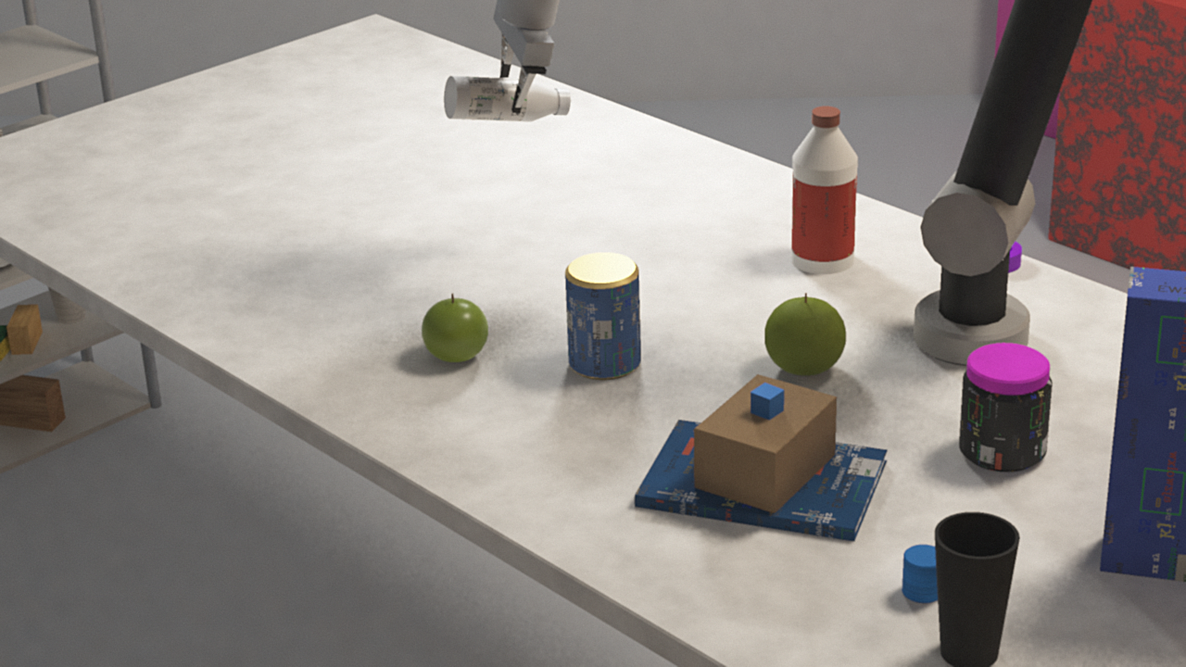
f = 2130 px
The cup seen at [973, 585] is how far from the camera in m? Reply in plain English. The cup seen at [973, 585] appears at a camera distance of 1.66 m.
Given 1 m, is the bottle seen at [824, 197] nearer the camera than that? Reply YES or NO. NO
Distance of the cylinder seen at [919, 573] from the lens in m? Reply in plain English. The distance between the camera and the cylinder seen at [919, 573] comes out to 1.78 m.
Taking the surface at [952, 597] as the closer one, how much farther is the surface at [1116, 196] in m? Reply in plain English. The front-to-back separation from the surface at [952, 597] back to the surface at [1116, 196] is 2.24 m.
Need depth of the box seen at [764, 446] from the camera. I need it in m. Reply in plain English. The depth of the box seen at [764, 446] is 1.87 m.
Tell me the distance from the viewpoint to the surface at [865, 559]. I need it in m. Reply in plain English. In camera coordinates, the surface at [865, 559] has a depth of 1.85 m.
